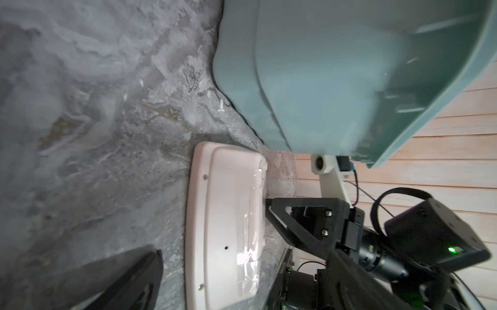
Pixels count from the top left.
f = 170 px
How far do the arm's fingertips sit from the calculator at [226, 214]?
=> About 43 mm
